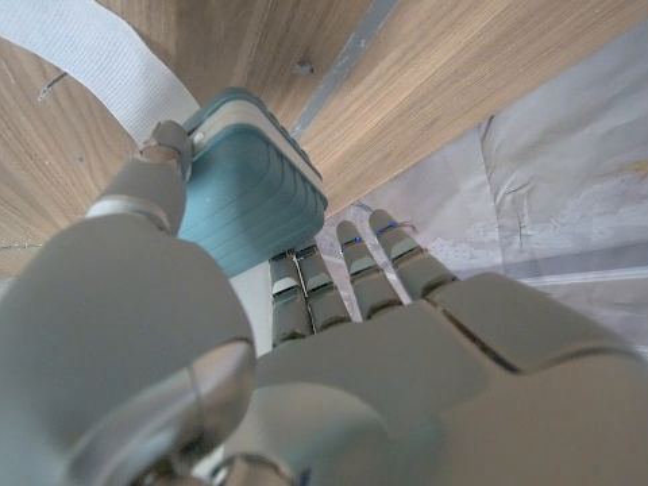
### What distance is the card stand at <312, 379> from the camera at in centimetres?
There isn't a card stand in this view.

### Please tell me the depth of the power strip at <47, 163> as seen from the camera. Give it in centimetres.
I can't answer that: there isn't a power strip in the photo.

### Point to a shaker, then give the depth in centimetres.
No shaker in view, so I can't say.

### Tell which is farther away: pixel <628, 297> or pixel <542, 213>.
Probably pixel <542, 213>.

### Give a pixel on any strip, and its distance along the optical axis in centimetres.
<99, 54>, 17.1 cm

